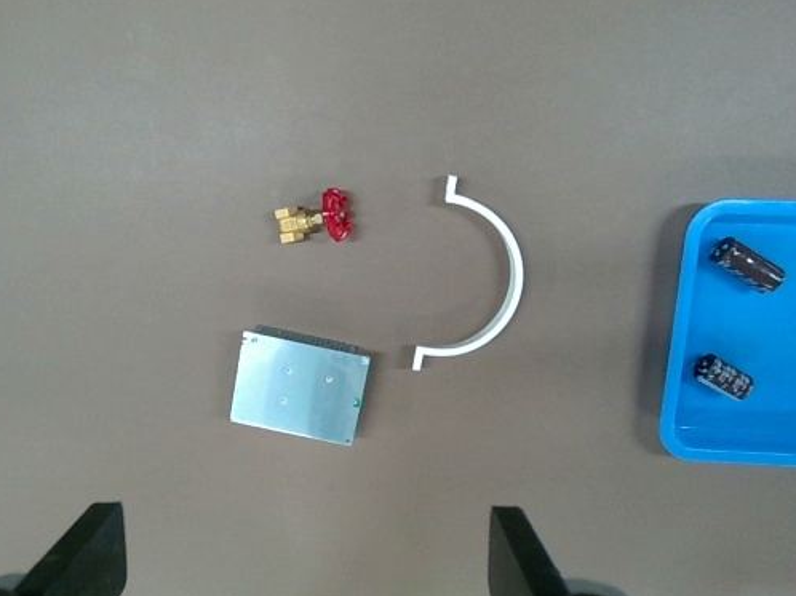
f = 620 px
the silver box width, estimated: 130 millimetres
